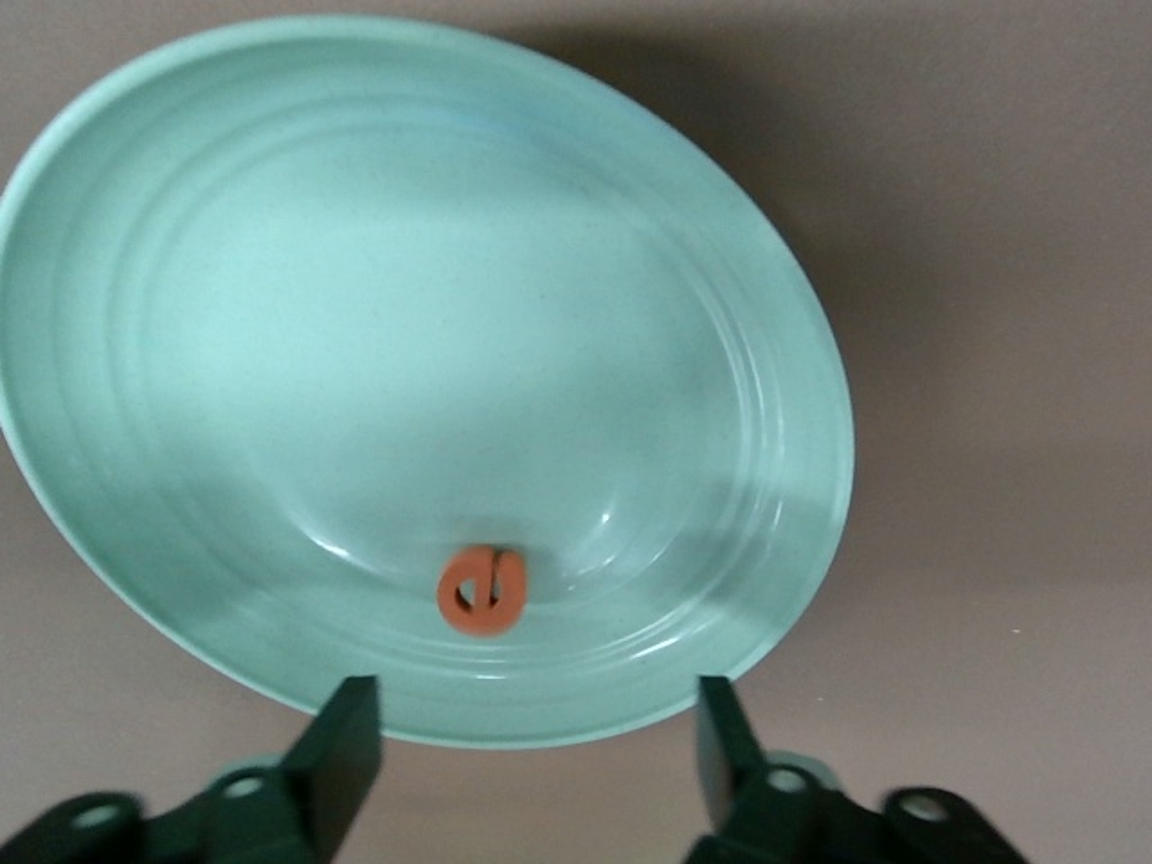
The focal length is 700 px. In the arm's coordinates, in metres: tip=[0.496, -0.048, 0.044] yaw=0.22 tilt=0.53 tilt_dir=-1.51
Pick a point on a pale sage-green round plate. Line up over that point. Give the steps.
Pale sage-green round plate: pixel (369, 296)
Going straight down, the gripper lands at: (559, 564)
Gap right in the picture ≈ -0.043 m
Gap up in the picture ≈ 0.080 m
Picture right, in the arm's axes = (cos(yaw), sin(yaw)) = (cos(0.22), sin(0.22)) = (0.976, 0.218)
Picture up, in the arm's axes = (-sin(yaw), cos(yaw)) = (-0.218, 0.976)
Move = gap right * picture right + gap up * picture up = -0.043 * (0.976, 0.218) + 0.080 * (-0.218, 0.976) = (-0.059, 0.069) m
Target = tip + move = (0.496, -0.048) + (-0.059, 0.069) = (0.437, 0.021) m
Distance to move = sqrt((-0.059)^2 + 0.069^2) = 0.091 m
Lined up to begin with (within 0.02 m)? 0.091 >= 0.02, so no
